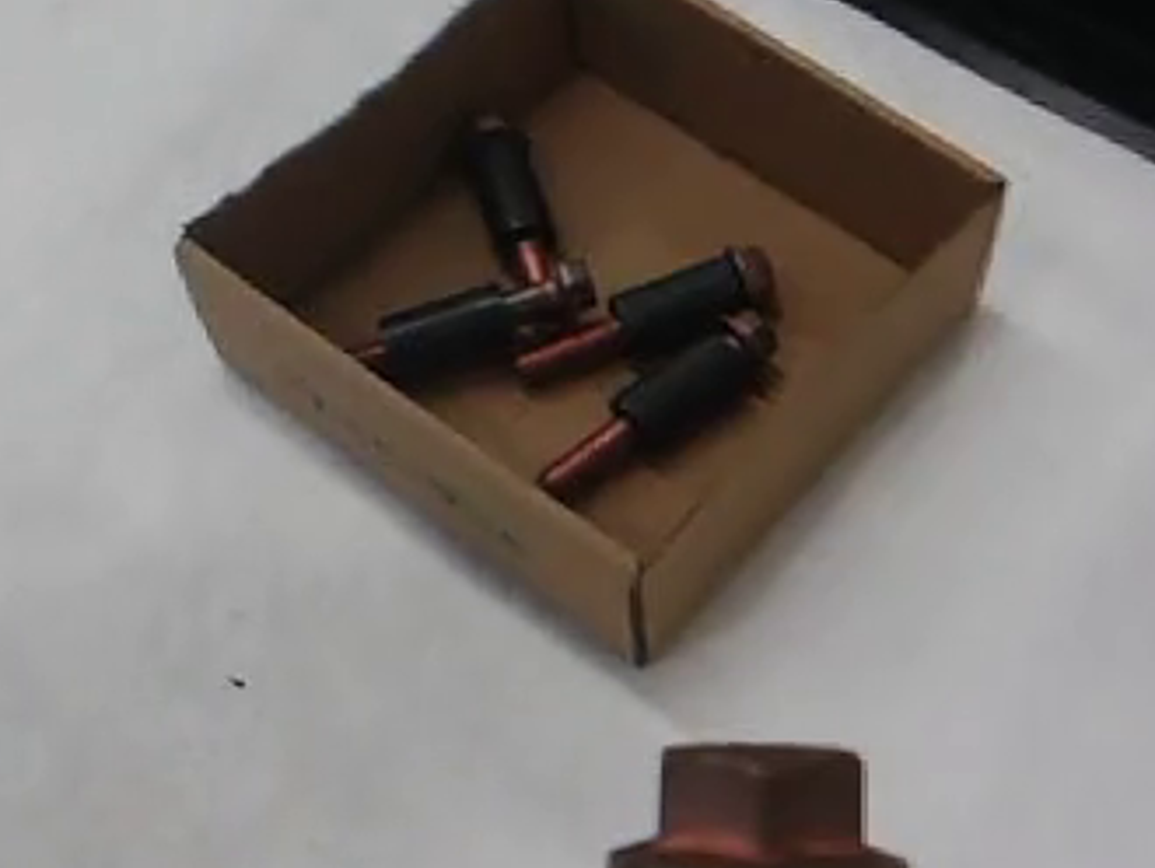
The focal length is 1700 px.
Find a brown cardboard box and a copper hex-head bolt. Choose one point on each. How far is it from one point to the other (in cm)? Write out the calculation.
Brown cardboard box: pixel (407, 414), depth ≈ 40.2 cm
Copper hex-head bolt: pixel (761, 848), depth ≈ 10.8 cm
Gap in the image plane ≈ 9.6 cm
Depth gap = 40.2 − 10.8 = 29.4 cm
Distance = √(gap in the image plane² + depth gap²) = √(9.6² + 29.4²) = 30.9 cm
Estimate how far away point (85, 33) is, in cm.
51.6
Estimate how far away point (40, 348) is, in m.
0.465
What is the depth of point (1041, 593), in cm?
44.0
